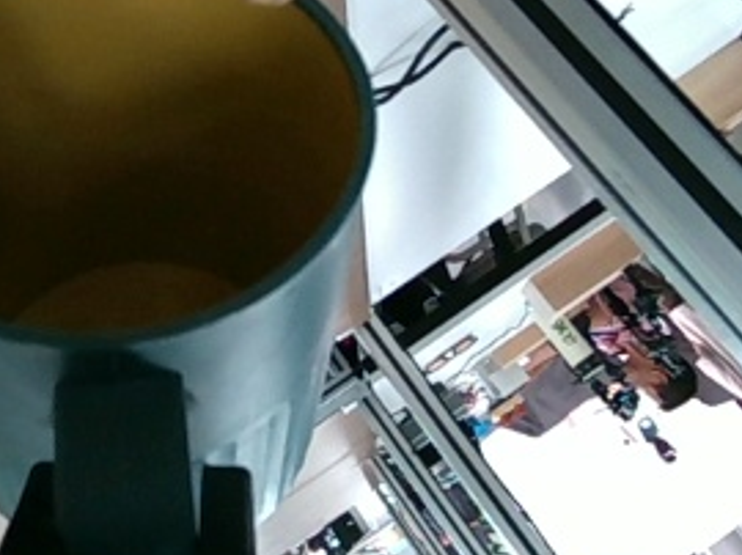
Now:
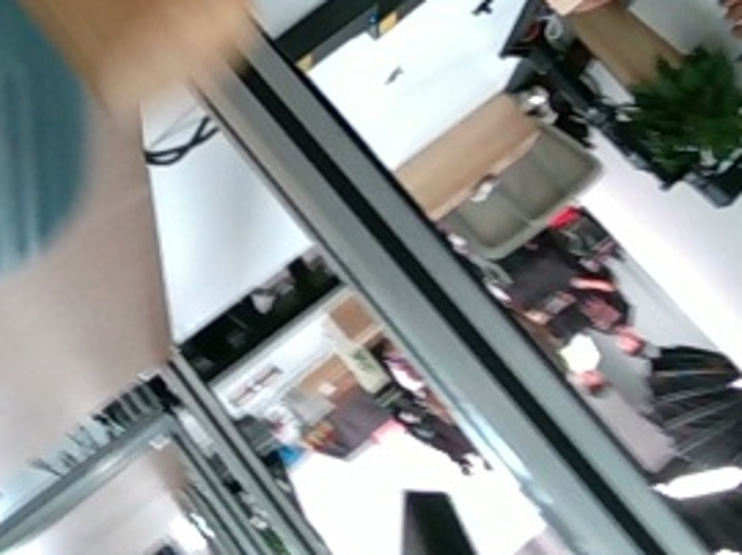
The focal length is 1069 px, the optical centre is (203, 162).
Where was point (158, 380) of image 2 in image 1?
[350, 341]
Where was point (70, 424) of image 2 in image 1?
hidden
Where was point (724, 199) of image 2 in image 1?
out of view
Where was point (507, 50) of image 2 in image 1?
out of view
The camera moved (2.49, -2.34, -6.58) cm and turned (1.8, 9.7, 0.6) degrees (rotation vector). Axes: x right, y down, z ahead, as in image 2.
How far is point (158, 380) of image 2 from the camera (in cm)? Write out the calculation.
Same point in image 1: (350, 341)
Lens distortion: small
Corrected for the turn = (350, 341) rotated by (-1.8, -9.7, -0.6) degrees = (170, 373)
Parallax in x = 170 − 158 = 12 px
Pixels from centre = 170 − 203 = -33 px
Depth = (focal length × move right − pixels from centre × move ahead) ÷ parallax = (1069 × 2.49 − (-33) × (-6.58)) ÷ 12 = (2661.81 − 217.14) ÷ 12 = 2444.67 ÷ 12 = 203.7 cm
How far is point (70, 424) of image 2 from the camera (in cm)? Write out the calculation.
Same point in image 1: hidden, so can't triangulate
Depth by eye ≈ 166.6 cm
